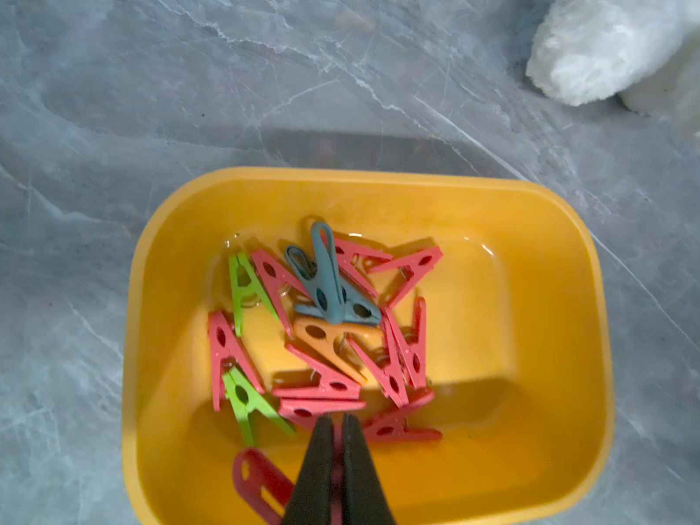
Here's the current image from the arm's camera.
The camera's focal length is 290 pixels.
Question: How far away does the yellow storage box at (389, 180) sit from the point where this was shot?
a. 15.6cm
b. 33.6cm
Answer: a

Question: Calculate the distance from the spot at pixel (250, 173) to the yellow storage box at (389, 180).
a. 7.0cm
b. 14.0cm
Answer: a

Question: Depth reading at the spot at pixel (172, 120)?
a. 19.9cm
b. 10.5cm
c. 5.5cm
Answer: a

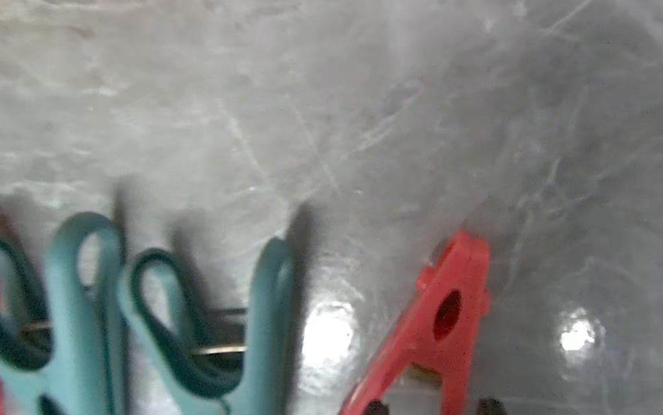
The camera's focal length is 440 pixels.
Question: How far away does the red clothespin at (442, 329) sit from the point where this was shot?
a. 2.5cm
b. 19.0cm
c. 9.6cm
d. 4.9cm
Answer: c

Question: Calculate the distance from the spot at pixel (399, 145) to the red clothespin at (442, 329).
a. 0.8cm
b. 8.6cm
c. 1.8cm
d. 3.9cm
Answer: d

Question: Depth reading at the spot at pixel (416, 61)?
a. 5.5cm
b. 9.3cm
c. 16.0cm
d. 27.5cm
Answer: b

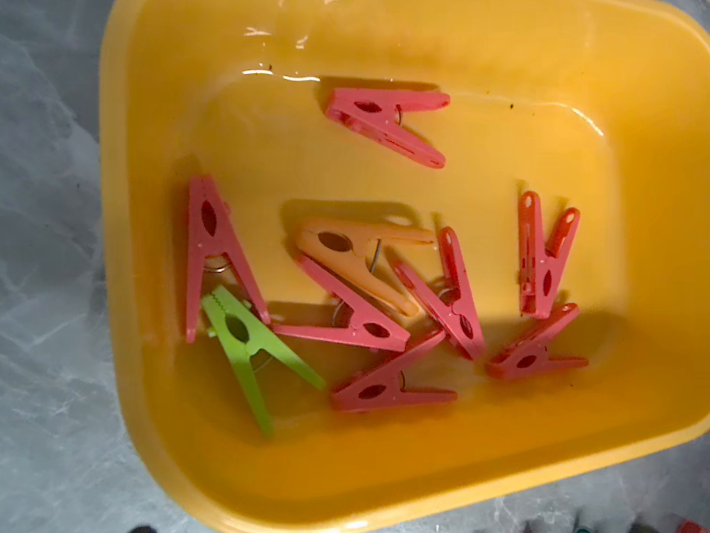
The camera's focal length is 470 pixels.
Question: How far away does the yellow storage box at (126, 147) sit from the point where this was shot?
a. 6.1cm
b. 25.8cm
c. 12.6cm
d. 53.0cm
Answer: c

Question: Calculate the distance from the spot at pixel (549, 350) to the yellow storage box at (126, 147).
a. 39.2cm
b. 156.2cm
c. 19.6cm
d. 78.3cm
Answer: c

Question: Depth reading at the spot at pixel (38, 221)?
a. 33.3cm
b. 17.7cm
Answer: b

